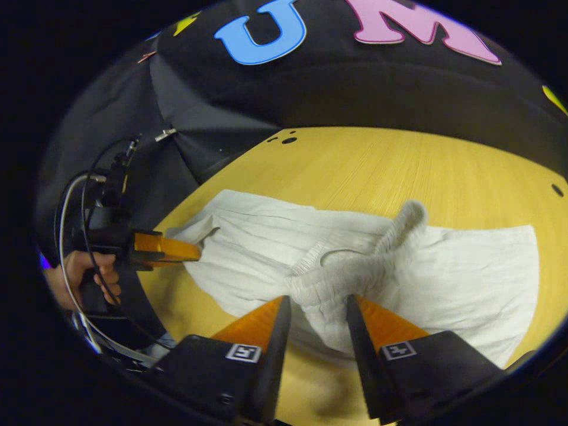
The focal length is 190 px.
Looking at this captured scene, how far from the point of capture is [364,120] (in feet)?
1.607

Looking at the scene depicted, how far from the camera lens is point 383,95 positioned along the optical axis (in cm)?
37.1

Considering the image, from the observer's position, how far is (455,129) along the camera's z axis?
31.2cm

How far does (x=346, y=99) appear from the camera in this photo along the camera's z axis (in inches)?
17.68

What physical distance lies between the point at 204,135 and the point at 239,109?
22.6 centimetres

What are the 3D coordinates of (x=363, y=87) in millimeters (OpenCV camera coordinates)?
(202, -400, 383)

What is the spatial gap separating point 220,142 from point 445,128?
2.922 feet

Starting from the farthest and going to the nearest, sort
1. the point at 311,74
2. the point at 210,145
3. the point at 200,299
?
the point at 210,145 > the point at 311,74 > the point at 200,299

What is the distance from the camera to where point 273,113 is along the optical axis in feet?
2.104

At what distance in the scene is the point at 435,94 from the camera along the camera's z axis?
0.269 metres

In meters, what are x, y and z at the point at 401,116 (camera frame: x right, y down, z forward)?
(0.322, -0.321, 0.400)

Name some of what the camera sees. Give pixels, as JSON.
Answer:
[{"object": "light wooden table", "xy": [464, 171]}]

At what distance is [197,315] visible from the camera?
223 millimetres

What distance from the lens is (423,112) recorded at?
0.340 meters

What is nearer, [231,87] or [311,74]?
[311,74]

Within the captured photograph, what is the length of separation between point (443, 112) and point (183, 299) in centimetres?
75.2

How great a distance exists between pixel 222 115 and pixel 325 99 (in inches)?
18.06

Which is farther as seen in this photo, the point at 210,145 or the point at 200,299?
the point at 210,145
